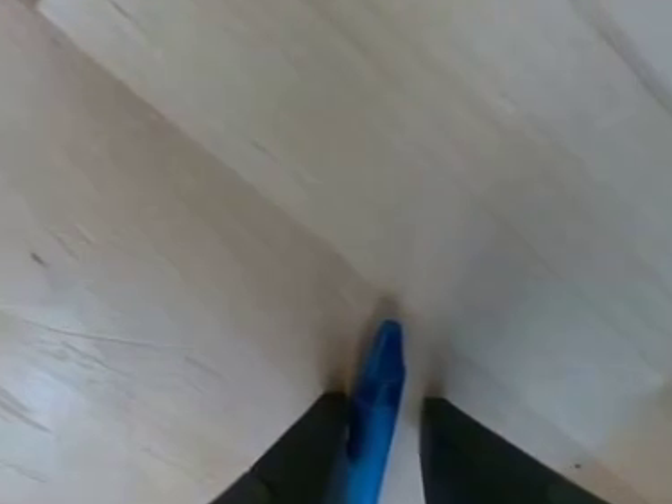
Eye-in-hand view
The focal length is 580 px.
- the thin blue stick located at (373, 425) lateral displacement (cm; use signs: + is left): 0.4
